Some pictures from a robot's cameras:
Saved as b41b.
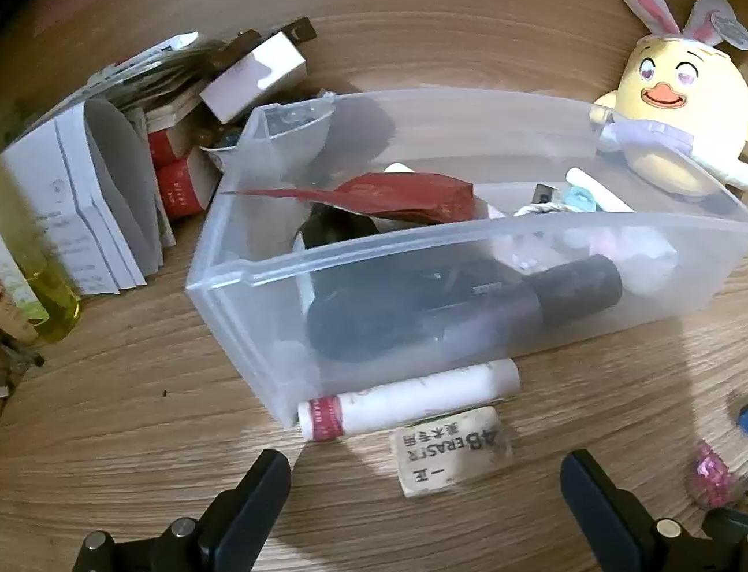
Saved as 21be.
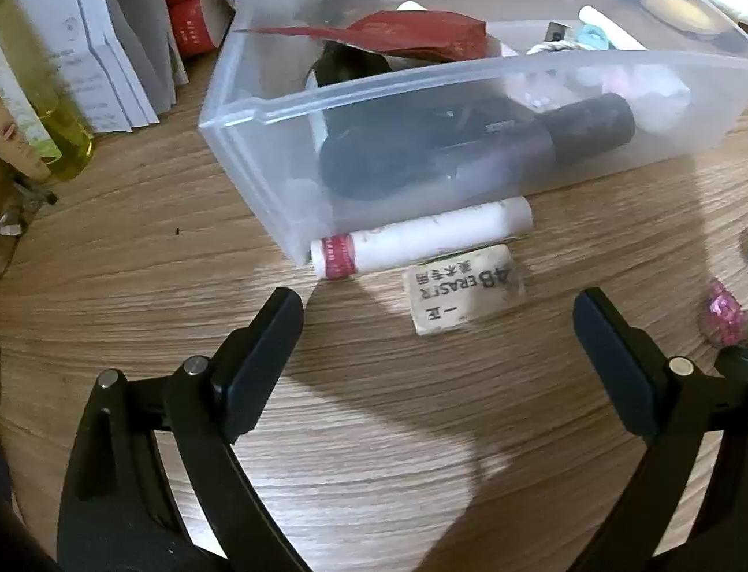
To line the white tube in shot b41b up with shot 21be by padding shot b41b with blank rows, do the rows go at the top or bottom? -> bottom
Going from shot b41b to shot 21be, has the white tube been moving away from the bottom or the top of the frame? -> the bottom
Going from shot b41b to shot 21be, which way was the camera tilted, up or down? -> down
